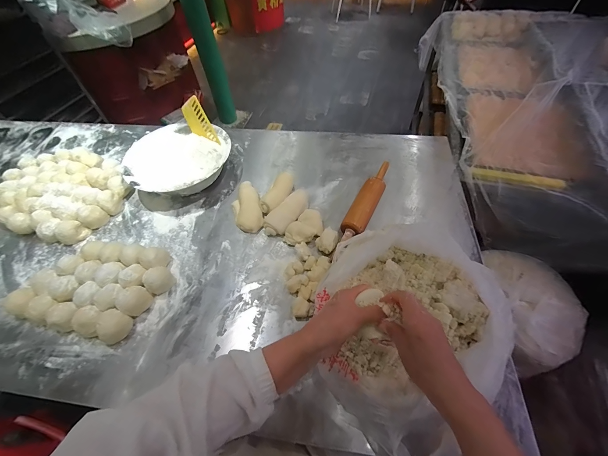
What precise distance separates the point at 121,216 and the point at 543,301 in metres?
1.106

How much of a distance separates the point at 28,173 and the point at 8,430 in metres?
0.961

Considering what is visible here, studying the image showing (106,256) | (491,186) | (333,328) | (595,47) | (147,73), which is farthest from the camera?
(147,73)

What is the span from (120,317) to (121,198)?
0.360 m

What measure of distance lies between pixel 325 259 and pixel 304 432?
0.976ft

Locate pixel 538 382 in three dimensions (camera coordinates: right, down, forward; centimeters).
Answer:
(65.9, 43.6, 75.0)

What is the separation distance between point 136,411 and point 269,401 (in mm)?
142

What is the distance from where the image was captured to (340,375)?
0.411 metres

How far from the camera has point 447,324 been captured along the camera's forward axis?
0.435 m

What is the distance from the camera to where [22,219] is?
652mm

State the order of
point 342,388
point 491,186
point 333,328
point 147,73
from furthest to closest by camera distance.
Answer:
point 147,73
point 491,186
point 342,388
point 333,328

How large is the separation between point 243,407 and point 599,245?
0.876 m

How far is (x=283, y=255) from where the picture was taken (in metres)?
0.604

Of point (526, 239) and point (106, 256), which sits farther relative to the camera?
point (526, 239)

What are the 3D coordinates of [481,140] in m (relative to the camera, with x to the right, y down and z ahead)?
(0.535, -0.264, 0.801)

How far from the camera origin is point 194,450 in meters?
0.277

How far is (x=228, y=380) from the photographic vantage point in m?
0.307

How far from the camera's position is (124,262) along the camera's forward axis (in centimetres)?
57.3

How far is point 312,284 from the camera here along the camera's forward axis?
53.9cm

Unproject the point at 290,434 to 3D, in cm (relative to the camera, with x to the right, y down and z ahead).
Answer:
(-2.2, 32.7, 42.1)

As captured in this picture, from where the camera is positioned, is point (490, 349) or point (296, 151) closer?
point (490, 349)

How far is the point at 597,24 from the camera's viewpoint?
44.09 inches
